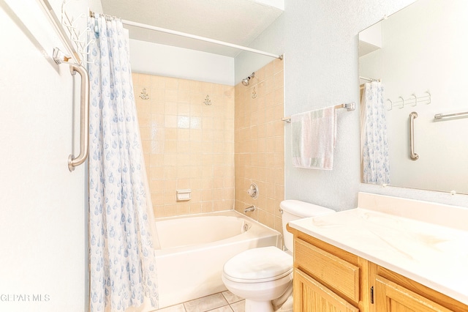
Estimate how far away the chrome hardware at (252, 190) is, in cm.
226.8
